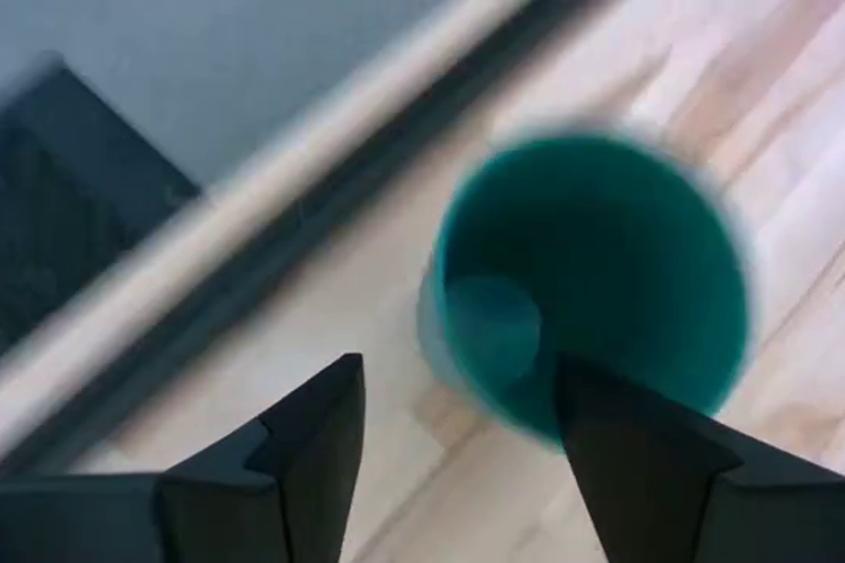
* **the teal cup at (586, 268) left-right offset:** Right 2.0 in.
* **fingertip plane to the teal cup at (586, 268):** 2.9 in.
